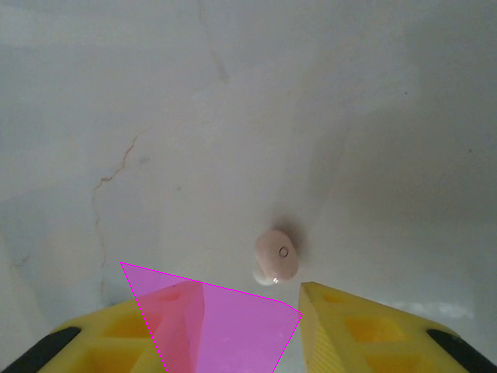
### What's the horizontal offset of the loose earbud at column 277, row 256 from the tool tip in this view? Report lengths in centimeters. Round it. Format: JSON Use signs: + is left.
{"left_cm": -1}

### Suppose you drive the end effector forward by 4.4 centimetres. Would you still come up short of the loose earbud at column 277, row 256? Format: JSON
{"estimate": false}

